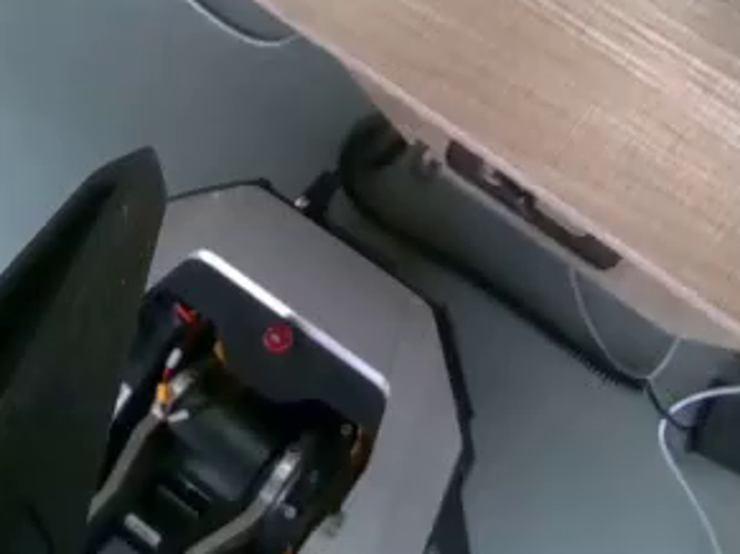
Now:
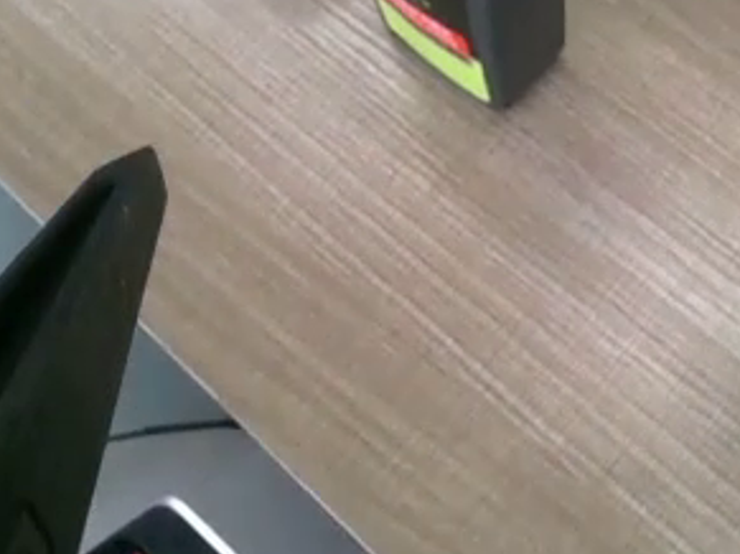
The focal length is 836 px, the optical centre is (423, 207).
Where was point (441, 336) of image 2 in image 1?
out of view
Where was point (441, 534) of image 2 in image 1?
[466, 86]
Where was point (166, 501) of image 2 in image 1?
[198, 255]
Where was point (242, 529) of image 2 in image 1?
[270, 268]
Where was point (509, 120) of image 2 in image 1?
out of view
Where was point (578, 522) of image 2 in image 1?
[568, 64]
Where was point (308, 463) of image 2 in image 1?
[361, 50]
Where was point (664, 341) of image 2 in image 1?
out of view
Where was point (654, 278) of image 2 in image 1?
out of view
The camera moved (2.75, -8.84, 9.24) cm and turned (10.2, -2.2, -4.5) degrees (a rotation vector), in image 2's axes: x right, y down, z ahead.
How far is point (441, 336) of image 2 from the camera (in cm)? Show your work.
In image 1: out of view, so can't triangulate
Estimated depth ≈ 27.6 cm
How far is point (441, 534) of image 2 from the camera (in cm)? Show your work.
In image 1: (466, 86)
Lens distortion: small
Without the rotation = (466, 86) rotated by (-10.2, 2.2, 4.5) degrees = (501, 240)
Parallax in y = 240 - 534 = -294 px
Pixels from centre = 240 - 207 = 33 px
Depth = (focal length × move down - pixels from centre × move ahead) / parallax = (836 × (-8.84) - 33 × 9.24) / (-294) = (-7390.24 - 304.92) / (-294) = -7695.16 / (-294) = 26.2 cm
